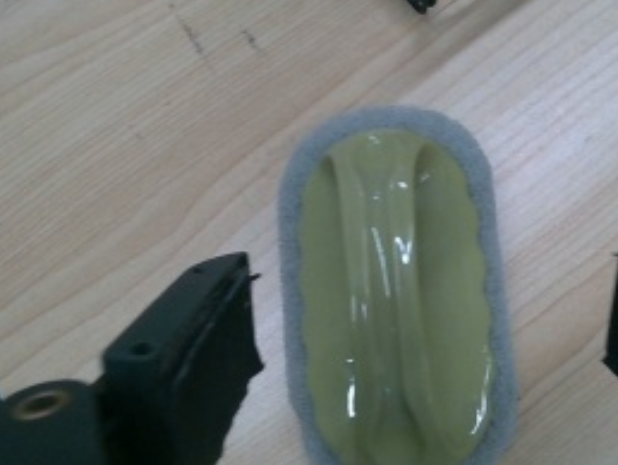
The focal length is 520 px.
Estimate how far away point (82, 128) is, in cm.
22.9
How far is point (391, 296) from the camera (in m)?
0.16
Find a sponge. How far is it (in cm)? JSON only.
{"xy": [401, 372], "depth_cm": 15.9}
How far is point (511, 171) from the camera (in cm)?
20.7
